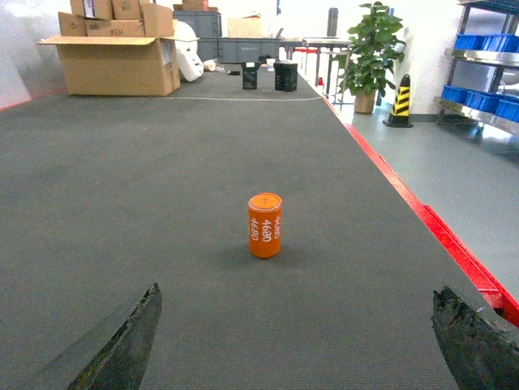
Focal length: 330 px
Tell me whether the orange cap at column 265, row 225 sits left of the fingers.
Yep
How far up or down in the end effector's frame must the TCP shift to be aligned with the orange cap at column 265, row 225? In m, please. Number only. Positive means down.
0.17
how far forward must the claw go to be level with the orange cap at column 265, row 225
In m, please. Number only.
0.28
